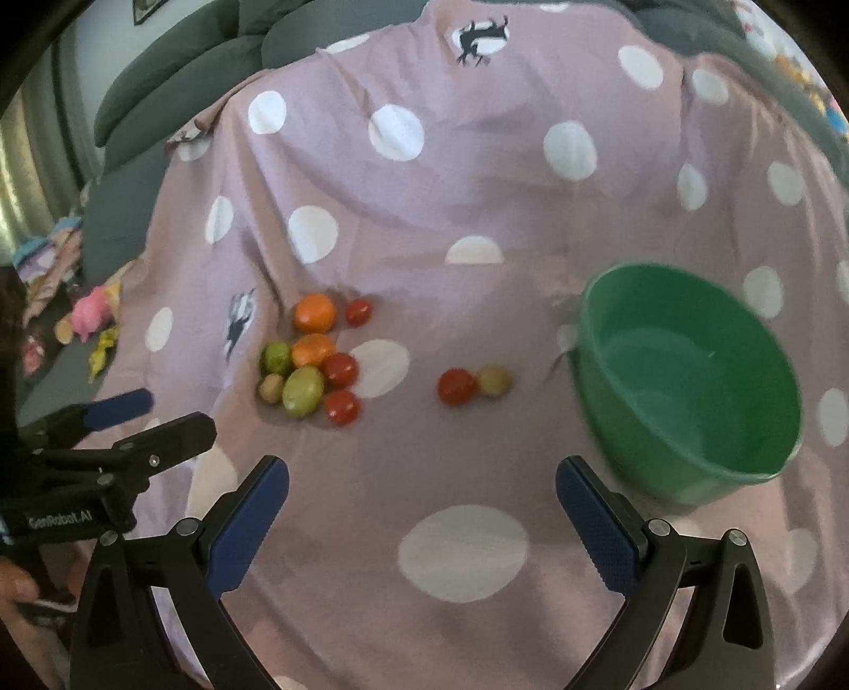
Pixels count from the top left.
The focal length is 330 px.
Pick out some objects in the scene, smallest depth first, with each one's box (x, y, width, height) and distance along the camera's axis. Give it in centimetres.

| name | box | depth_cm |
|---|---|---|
| red cherry tomato | [437, 368, 40, 39] | 24.0 |
| green oval fruit | [476, 365, 37, 33] | 24.0 |
| red cherry tomato | [324, 390, 36, 37] | 24.5 |
| green oval fruit | [282, 366, 42, 53] | 25.2 |
| green oval fruit | [258, 374, 26, 30] | 26.9 |
| red cherry tomato | [321, 352, 38, 36] | 27.0 |
| orange fruit | [291, 333, 45, 35] | 27.9 |
| green oval fruit | [262, 341, 30, 36] | 28.4 |
| orange fruit | [293, 294, 43, 39] | 32.1 |
| red cherry tomato | [345, 298, 28, 29] | 33.2 |

